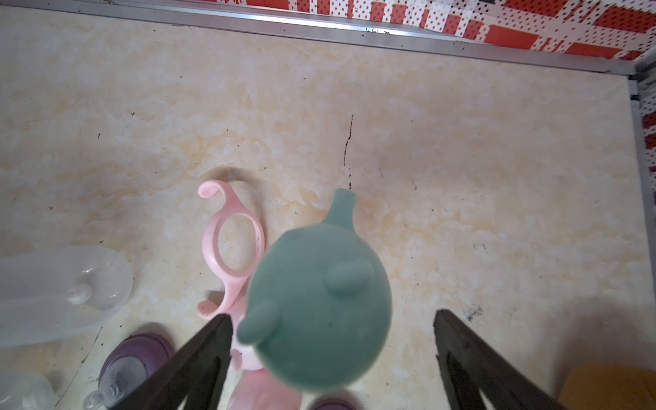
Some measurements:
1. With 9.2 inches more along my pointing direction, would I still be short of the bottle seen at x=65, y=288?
no
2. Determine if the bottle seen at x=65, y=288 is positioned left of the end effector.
yes
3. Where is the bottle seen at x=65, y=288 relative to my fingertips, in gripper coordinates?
left 11.8 inches; down 4.2 inches; forward 4.9 inches
